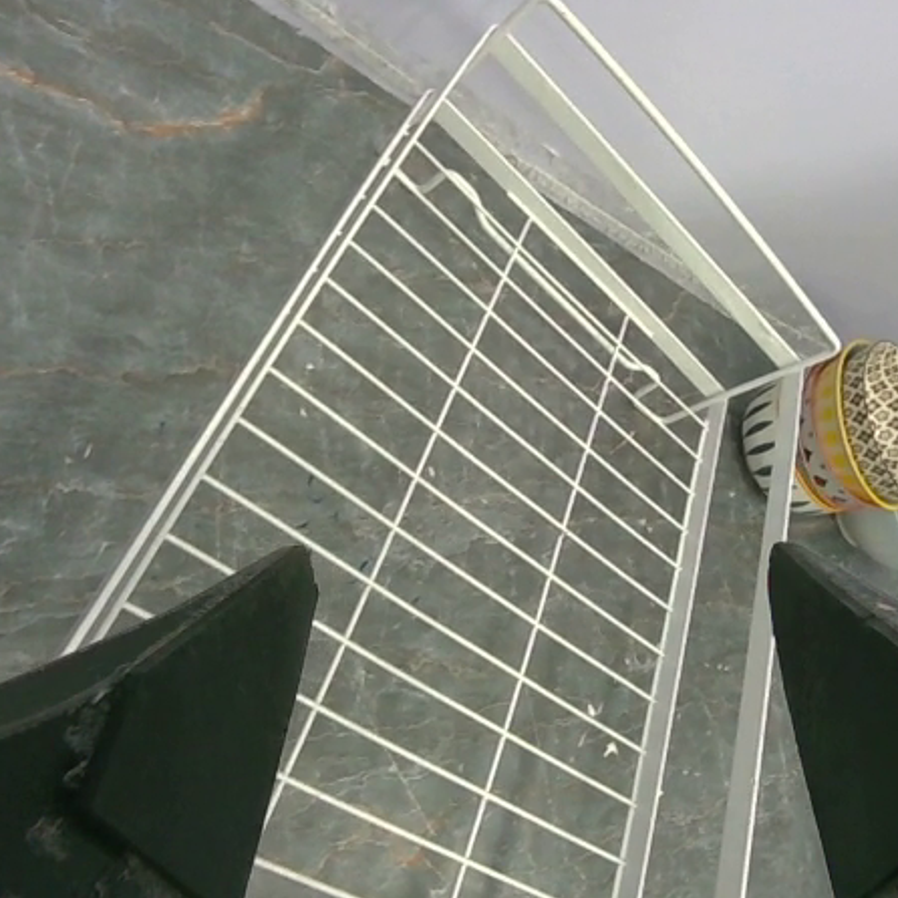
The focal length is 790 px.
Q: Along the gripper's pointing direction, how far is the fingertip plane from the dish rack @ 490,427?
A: 216 millimeters
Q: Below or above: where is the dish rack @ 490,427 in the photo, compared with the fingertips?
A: Above
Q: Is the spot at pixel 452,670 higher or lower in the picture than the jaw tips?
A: Lower
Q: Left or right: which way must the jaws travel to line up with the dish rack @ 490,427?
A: Left
